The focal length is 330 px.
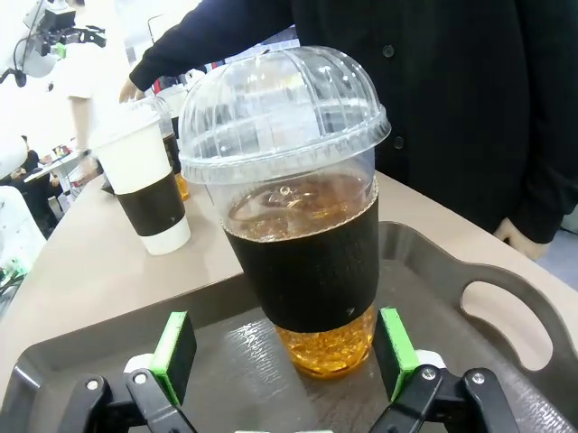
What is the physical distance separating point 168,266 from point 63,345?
153 mm

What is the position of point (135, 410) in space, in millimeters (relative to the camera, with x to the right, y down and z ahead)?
(-49, 59, 84)

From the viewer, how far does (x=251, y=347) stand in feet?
0.736

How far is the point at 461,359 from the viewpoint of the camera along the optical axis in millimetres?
175

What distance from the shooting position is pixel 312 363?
0.581 ft

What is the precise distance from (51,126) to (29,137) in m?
0.231

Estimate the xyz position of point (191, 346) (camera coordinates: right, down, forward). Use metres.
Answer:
(-0.042, 0.051, 0.127)

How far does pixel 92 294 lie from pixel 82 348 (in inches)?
4.68

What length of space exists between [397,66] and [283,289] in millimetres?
342

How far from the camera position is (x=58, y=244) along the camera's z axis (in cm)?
50.3

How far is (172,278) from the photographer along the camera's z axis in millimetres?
331

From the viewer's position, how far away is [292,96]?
10.1 centimetres

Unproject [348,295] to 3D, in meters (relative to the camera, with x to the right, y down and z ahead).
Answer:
(0.026, 0.032, 0.142)

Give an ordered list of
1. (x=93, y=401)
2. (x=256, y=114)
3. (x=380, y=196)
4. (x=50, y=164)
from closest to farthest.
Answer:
(x=93, y=401)
(x=256, y=114)
(x=380, y=196)
(x=50, y=164)

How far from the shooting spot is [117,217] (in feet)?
1.748

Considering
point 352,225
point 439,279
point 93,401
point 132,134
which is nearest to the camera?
point 93,401

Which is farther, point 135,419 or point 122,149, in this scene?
point 122,149

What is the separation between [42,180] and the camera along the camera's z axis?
2.725 m

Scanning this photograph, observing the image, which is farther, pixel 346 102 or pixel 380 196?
pixel 380 196

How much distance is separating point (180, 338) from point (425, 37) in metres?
0.373

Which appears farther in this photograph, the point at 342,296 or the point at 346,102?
the point at 342,296

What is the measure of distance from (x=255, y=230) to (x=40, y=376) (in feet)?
0.890

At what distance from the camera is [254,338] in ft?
0.761
